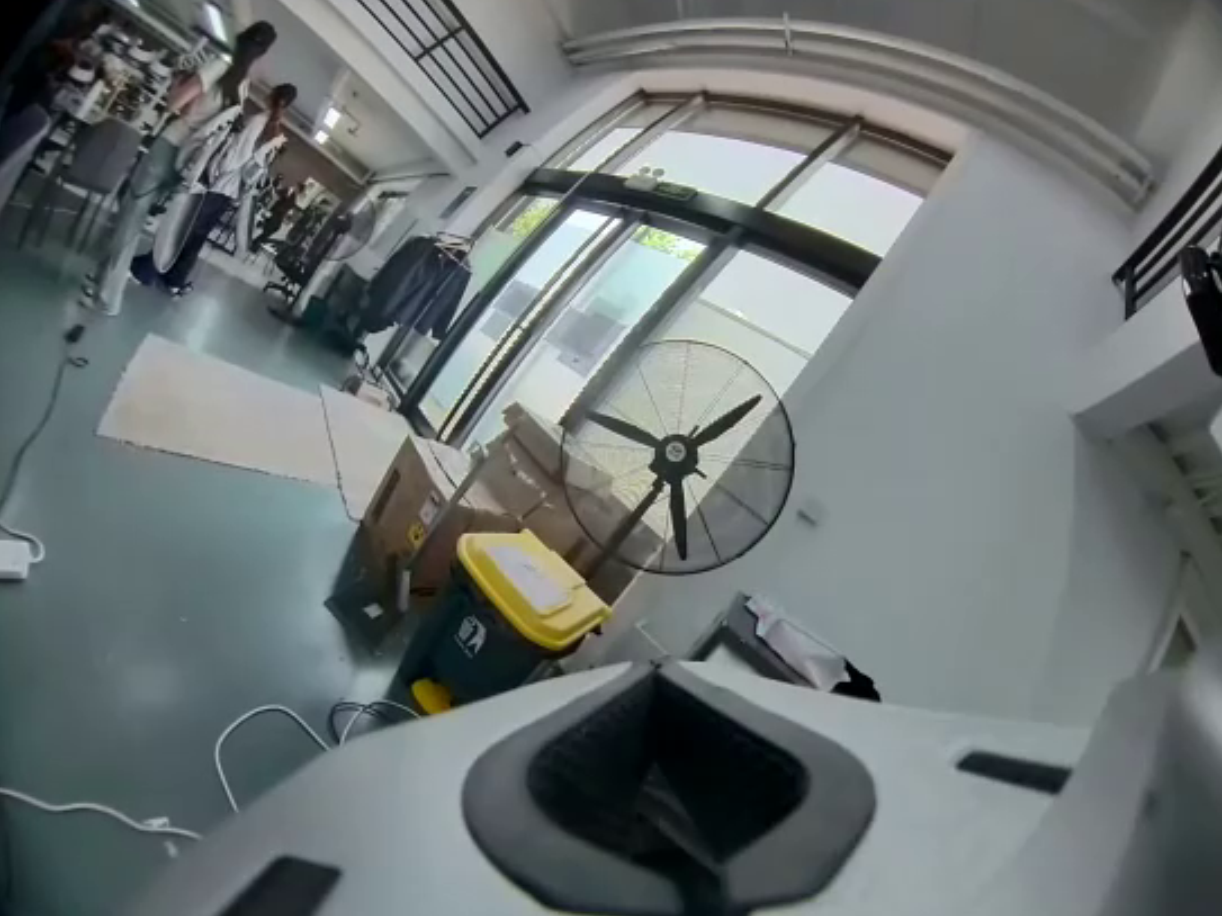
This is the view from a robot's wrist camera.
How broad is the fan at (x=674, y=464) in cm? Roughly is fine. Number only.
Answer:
83
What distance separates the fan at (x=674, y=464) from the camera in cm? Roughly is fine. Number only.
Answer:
109
